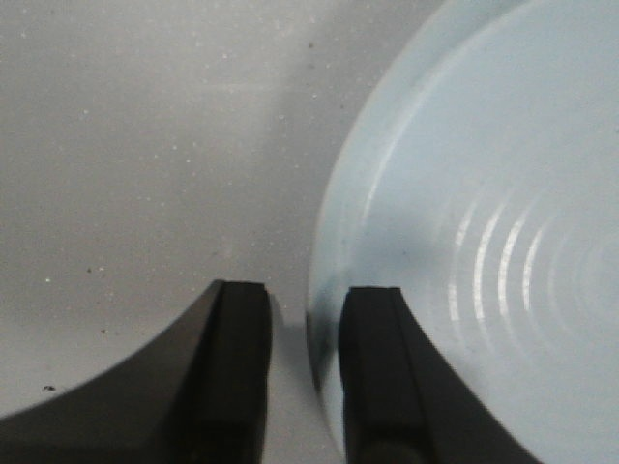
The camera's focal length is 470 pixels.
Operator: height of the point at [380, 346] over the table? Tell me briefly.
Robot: It's 44 millimeters up.
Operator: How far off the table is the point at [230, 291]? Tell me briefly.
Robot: Its height is 23 millimeters.
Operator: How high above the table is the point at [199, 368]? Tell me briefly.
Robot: Its height is 52 millimeters.
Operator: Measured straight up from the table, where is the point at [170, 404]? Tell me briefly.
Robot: Its height is 65 millimeters.
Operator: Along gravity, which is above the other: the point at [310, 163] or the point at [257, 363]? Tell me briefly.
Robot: It's the point at [257, 363].
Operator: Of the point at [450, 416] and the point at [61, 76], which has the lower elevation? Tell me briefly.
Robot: It's the point at [61, 76].
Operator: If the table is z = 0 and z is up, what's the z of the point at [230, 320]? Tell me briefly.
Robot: Its height is 35 millimeters.
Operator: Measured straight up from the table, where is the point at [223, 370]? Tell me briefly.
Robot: Its height is 51 millimeters.
